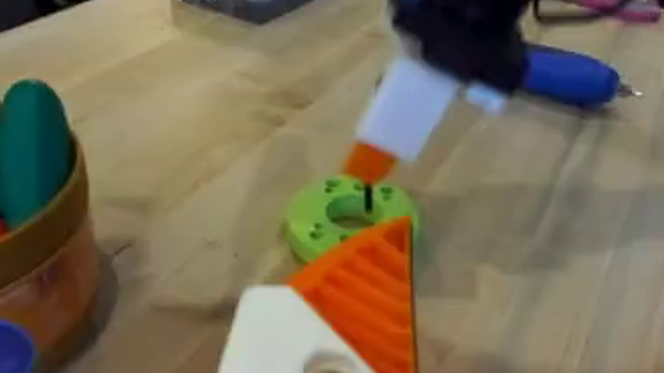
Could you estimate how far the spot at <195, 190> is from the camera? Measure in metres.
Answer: 0.484 metres
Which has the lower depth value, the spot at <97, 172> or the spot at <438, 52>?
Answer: the spot at <438, 52>
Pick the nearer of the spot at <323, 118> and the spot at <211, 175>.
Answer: the spot at <211, 175>
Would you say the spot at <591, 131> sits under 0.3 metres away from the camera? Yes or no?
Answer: no
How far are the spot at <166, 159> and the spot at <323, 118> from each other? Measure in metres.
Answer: 0.139 metres
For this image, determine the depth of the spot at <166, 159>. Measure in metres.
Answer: 0.516 metres
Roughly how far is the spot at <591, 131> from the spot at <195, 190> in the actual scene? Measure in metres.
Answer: 0.351 metres
